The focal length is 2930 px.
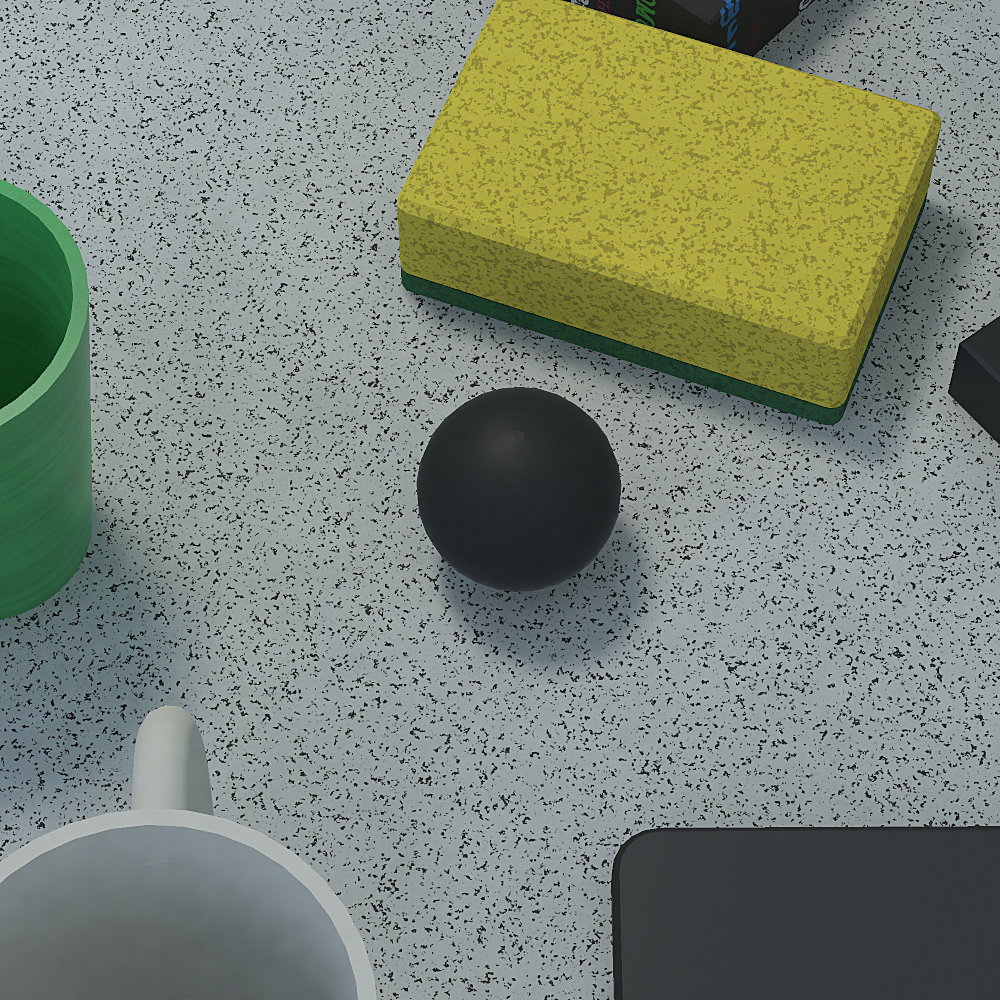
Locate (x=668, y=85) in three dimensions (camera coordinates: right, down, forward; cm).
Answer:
(3.8, -9.2, 65.2)

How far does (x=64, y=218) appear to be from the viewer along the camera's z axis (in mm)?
675

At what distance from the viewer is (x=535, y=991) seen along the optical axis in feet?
1.897

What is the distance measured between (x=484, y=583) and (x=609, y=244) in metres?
0.080

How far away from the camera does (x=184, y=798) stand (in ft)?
1.669

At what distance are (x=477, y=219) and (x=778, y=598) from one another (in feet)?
0.342

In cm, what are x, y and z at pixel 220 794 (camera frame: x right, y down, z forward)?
(-5.7, 6.0, 60.0)

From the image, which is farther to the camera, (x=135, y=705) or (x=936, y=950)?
(x=135, y=705)

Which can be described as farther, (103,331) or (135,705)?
(103,331)

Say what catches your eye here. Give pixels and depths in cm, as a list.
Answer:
- mug (172, 899): 51.7 cm
- sponge (668, 203): 63.5 cm

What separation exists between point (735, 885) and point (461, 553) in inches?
3.45

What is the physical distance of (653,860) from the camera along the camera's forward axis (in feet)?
1.915

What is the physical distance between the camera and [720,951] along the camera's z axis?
0.574m

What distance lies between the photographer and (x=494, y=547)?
59.5 centimetres

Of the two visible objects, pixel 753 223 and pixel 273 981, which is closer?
pixel 273 981

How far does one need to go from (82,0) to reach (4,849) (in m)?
0.223

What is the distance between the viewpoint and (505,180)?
63.9cm

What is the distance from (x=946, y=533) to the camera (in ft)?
2.071
